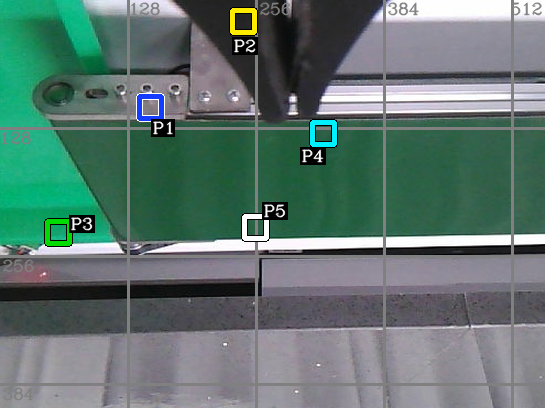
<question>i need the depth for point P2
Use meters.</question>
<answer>0.077 m.</answer>
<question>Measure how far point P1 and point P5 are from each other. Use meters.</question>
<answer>0.143 m.</answer>
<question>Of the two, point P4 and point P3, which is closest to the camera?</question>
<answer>Point P4.</answer>
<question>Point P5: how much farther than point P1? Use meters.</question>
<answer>0.113 m.</answer>
